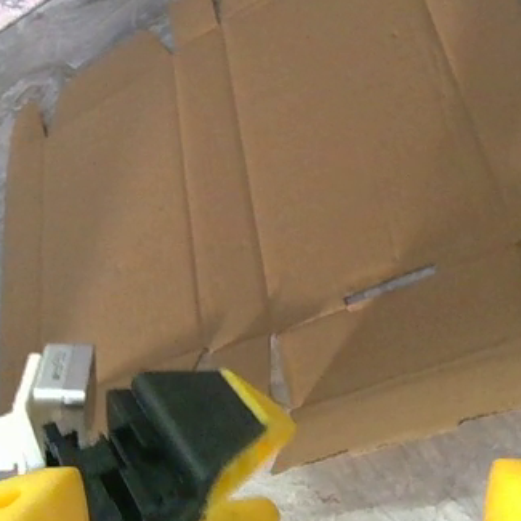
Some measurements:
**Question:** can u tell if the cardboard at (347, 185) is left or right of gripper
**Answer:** right

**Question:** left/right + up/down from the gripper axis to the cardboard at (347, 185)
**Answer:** right 4.4 cm, down 5.9 cm

